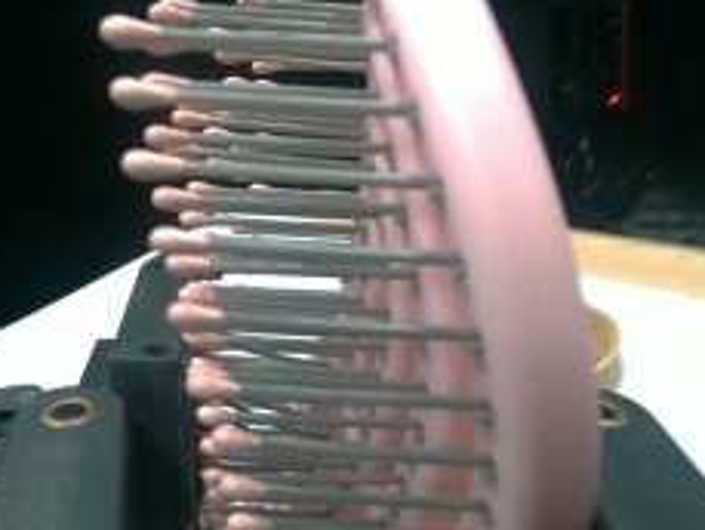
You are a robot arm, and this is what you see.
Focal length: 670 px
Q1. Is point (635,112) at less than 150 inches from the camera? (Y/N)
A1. Y

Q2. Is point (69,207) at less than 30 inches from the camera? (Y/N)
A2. N

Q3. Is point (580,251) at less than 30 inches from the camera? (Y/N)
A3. Y

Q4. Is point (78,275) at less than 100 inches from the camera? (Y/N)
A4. Y

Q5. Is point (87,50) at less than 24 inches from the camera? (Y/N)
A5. N

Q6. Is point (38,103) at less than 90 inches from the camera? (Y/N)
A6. Y

